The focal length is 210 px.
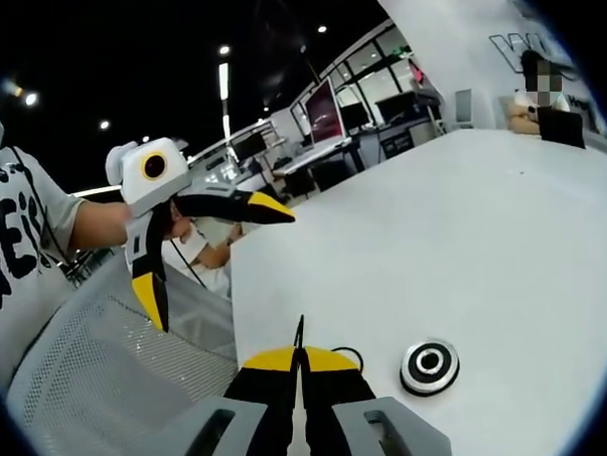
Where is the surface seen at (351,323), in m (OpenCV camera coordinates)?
(0.048, 0.093, 0.188)

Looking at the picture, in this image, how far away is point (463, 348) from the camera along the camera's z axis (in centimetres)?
10.8

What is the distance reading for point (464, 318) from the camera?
13.0 cm

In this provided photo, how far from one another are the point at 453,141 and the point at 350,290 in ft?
2.504

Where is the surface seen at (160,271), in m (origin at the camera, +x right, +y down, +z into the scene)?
(-0.118, 0.034, 0.144)

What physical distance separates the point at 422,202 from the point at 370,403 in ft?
1.186

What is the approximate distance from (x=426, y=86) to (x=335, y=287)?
242.3 centimetres

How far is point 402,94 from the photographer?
234.8cm

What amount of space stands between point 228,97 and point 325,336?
145.48 inches

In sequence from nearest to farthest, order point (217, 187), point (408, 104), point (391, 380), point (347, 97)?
point (391, 380)
point (217, 187)
point (408, 104)
point (347, 97)

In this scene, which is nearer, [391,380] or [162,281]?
[391,380]

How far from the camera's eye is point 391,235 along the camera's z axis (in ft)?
0.966

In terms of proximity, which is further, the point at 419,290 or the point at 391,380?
the point at 419,290

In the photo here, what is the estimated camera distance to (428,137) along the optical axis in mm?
1882

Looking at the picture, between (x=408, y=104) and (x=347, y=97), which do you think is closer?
(x=408, y=104)

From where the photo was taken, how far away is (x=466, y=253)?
0.191m

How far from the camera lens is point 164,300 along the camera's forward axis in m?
0.127

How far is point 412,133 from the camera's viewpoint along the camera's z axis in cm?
184.7

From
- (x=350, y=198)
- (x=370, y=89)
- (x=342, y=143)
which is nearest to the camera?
(x=350, y=198)

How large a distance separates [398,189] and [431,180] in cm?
8.2

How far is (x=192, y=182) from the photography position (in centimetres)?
21.9

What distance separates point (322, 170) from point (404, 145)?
1.003m

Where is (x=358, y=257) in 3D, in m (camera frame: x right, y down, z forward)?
(0.076, 0.040, 0.283)
